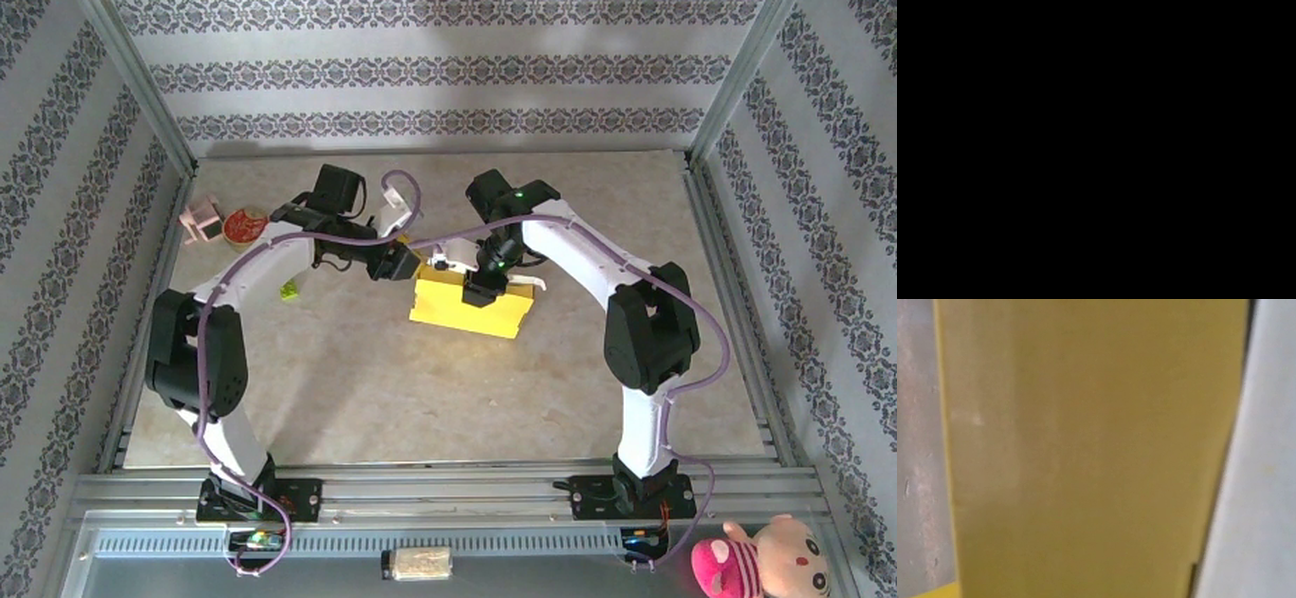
As the gripper's camera sees it, which way, up or down, to aim at the box at (1081, 435)? Answer in JSON.

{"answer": "up"}

